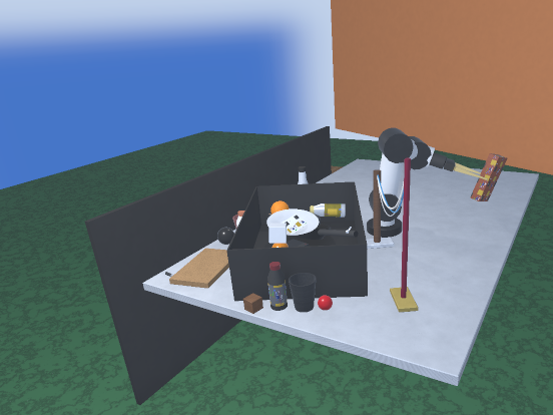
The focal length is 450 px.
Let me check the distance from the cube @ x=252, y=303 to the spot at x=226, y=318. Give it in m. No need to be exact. 1.0 metres
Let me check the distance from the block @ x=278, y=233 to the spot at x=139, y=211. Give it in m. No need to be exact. 0.6 metres
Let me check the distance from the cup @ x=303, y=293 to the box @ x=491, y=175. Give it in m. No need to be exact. 0.9 metres
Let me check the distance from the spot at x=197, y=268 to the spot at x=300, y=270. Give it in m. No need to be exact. 0.4 metres
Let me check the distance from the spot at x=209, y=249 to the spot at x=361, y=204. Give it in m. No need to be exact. 0.7 metres
